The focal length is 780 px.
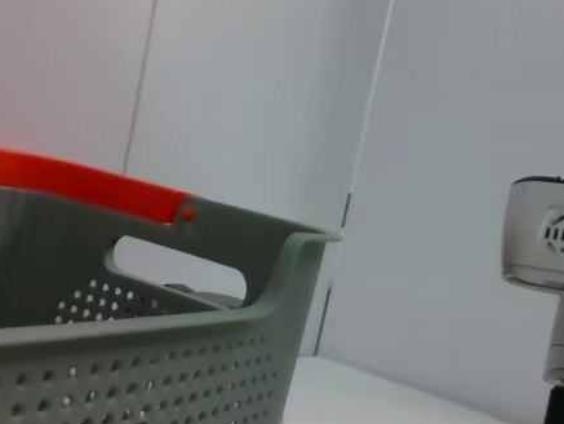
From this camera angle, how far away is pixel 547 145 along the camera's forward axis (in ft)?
2.785

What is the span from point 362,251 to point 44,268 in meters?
0.485

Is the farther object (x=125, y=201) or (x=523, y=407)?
(x=523, y=407)

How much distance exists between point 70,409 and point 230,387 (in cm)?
10.2

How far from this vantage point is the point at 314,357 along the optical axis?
3.149ft

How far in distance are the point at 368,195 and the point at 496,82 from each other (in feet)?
0.649

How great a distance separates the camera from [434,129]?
0.911m

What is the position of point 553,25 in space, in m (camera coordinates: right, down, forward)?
(0.294, -0.202, 0.850)

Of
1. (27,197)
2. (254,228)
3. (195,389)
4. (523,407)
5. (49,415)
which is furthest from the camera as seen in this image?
(523,407)

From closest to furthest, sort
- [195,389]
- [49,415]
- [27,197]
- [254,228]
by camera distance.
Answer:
[49,415] < [195,389] < [254,228] < [27,197]

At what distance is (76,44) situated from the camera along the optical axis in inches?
22.38

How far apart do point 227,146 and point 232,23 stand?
110 millimetres

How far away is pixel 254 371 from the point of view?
376 millimetres

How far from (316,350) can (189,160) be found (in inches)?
14.84

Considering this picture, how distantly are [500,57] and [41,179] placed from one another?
1.791ft

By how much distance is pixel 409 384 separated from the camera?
36.04 inches

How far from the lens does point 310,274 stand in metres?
0.399

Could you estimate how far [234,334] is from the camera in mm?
350

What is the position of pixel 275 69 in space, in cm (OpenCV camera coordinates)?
(-0.6, -13.9, 77.0)

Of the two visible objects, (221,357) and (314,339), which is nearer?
(221,357)

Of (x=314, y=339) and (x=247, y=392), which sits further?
(x=314, y=339)

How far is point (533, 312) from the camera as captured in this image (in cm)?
85.1

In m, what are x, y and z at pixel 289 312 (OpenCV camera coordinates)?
(0.004, 0.050, 0.390)
